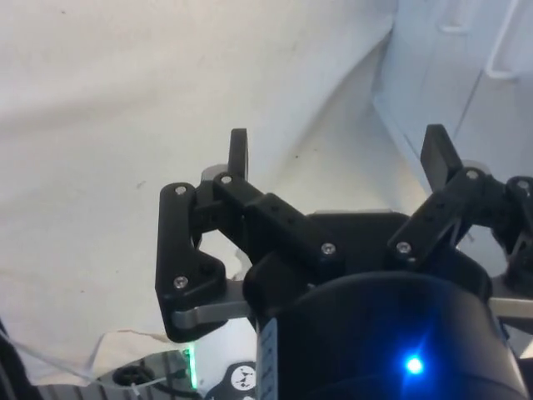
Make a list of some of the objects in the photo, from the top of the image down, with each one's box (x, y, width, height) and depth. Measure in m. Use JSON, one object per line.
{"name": "white fabric sheet", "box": [0, 0, 393, 374], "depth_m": 0.544}
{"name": "white cabinet", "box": [374, 0, 133, 183], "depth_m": 0.445}

